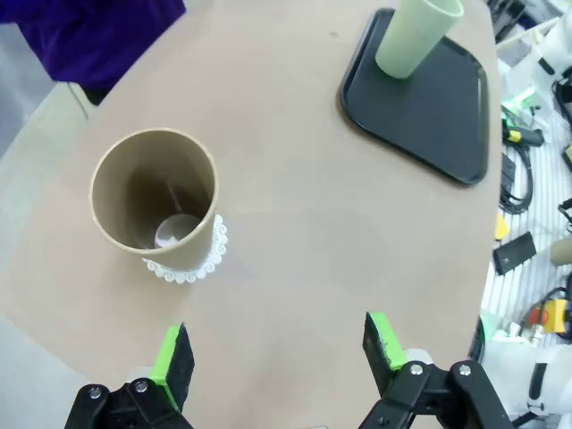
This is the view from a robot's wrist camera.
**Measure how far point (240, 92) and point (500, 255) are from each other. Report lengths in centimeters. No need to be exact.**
58 centimeters

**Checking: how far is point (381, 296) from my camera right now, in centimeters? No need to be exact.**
36 centimeters

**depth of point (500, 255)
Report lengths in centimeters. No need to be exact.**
56 centimeters

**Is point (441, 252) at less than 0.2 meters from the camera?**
No

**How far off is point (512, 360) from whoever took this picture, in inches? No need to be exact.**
16 inches

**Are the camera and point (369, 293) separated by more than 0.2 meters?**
Yes

